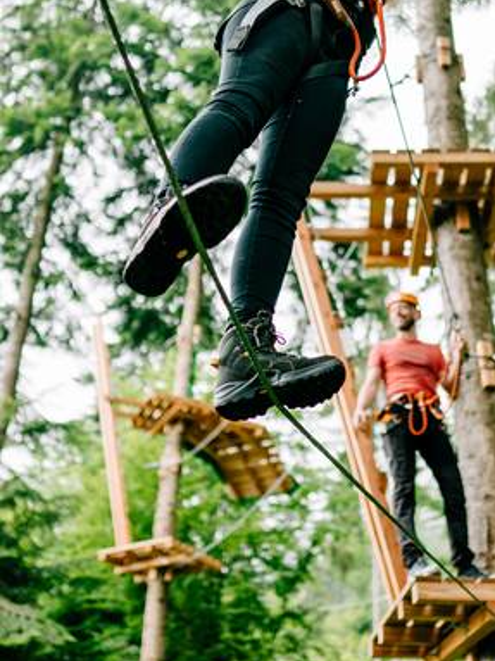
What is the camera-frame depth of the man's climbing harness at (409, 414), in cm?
520.3
